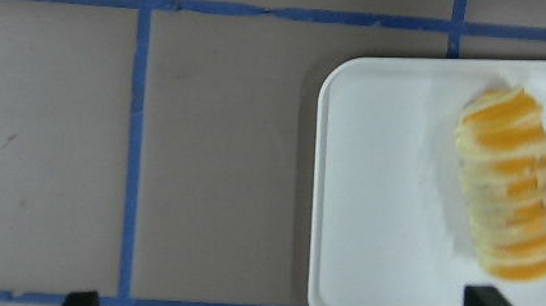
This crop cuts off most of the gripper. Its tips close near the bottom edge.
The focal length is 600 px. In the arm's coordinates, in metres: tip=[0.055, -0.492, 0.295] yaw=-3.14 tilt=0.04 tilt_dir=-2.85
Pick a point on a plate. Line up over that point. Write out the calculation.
Plate: pixel (394, 261)
Going straight down, the gripper lands at: (233, 122)
Gap right in the picture ≈ 0.127 m
Gap up in the picture ≈ -0.118 m
Picture right, in the arm's axes = (cos(yaw), sin(yaw)) = (cos(-3.14), sin(-3.14)) = (-1.000, -0.002)
Picture up, in the arm's axes = (-sin(yaw), cos(yaw)) = (0.002, -1.000)
Move = gap right · picture right + gap up · picture up = 0.127 · (-1.000, -0.002) + (-0.118) · (0.002, -1.000) = (-0.127, 0.118) m
New position = tip + move = (0.055, -0.492) + (-0.127, 0.118) = (-0.072, -0.374) m
Distance to move = √((-0.127)² + 0.118²) = 0.173 m
Lined up already (within 0.02 m)? 0.173 ≥ 0.02, so no
